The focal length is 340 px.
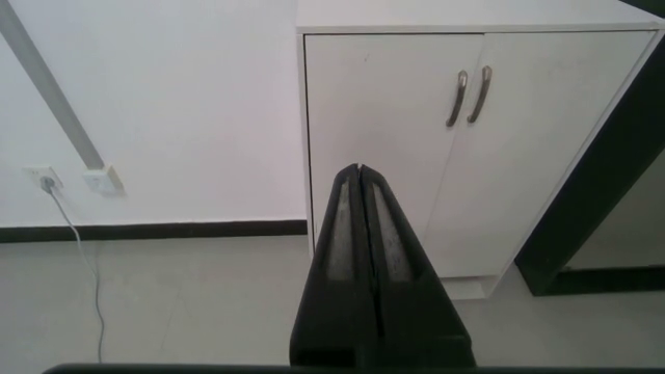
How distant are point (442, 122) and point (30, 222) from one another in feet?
3.87

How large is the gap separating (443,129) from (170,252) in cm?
87.5

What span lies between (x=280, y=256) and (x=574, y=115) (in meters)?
0.79

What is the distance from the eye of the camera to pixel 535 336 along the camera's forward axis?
35.00 inches

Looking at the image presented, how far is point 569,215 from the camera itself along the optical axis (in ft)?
2.59

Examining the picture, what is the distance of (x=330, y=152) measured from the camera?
0.53 meters

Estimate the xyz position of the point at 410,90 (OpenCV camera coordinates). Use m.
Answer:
(0.110, -0.137, 0.468)

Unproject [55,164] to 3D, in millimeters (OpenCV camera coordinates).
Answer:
(-698, -66, 861)

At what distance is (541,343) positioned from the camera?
2.878 feet

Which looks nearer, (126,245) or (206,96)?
(206,96)

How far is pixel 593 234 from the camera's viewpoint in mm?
756

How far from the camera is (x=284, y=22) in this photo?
0.65 metres

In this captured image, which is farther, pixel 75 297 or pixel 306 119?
pixel 75 297

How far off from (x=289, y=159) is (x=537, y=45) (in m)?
0.59

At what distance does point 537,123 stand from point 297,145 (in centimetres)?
51.5

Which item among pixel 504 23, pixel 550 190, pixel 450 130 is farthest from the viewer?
pixel 550 190

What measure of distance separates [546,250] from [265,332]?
0.76 m

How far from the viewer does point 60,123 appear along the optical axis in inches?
29.74

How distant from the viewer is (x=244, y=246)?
1046 mm

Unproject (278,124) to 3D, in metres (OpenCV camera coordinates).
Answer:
(-0.121, -0.157, 0.803)

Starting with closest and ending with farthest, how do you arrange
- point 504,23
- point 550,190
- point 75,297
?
point 504,23 → point 550,190 → point 75,297

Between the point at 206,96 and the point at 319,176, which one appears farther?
the point at 206,96

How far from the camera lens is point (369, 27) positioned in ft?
1.33
